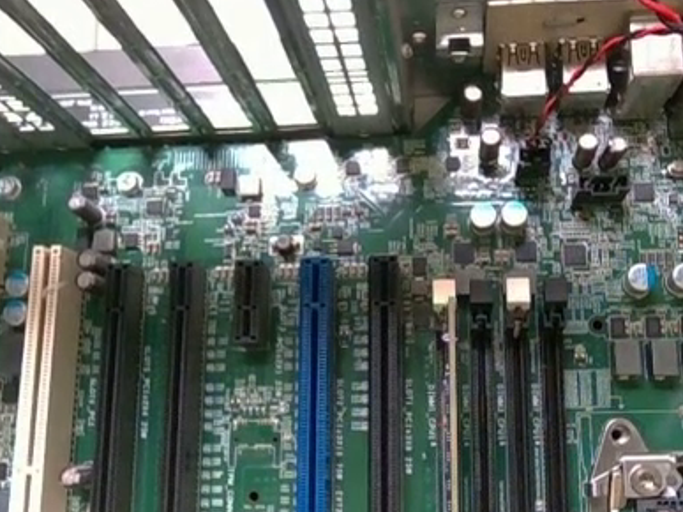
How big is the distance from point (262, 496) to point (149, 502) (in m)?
0.034

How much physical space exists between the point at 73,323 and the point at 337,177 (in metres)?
0.094

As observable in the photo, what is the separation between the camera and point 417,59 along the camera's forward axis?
0.214 metres

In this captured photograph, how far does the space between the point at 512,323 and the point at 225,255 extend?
0.093 meters

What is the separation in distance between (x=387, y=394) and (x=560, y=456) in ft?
0.173

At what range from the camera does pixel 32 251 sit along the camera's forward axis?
23.5 cm

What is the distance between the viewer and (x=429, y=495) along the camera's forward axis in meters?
0.193

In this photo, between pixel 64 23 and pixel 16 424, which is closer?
pixel 64 23

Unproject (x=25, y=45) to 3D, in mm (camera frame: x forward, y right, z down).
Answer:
(191, -81, -54)

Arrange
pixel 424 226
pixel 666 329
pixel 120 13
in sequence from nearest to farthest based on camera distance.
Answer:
pixel 120 13, pixel 666 329, pixel 424 226

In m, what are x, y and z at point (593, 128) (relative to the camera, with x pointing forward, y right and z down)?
(0.217, 0.079, -0.040)

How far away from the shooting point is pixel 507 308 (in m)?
0.188

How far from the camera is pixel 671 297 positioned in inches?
7.78

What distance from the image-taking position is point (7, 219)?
0.787 ft

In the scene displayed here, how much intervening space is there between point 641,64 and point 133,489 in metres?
0.191

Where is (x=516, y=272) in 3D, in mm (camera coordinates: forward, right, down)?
(206, 52, 5)

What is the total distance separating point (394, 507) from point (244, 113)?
0.411 feet

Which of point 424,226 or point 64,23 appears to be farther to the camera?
point 424,226

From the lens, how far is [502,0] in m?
0.193

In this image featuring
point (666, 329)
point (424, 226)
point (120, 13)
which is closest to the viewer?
point (120, 13)

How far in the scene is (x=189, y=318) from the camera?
217 millimetres

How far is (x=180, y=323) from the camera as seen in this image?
0.711 ft
